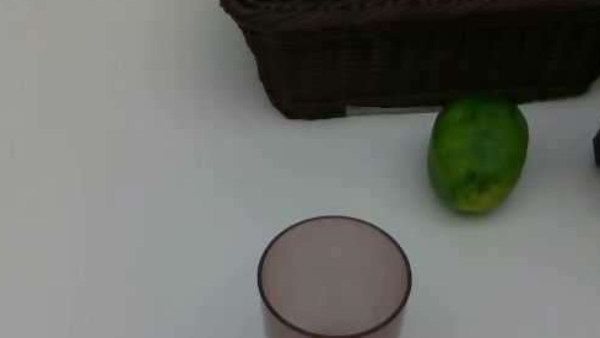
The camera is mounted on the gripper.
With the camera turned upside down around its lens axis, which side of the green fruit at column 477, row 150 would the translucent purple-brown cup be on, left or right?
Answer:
right
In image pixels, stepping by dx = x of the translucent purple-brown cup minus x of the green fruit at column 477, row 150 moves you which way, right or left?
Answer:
left
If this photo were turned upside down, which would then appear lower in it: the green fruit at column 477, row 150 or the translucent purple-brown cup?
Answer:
the green fruit
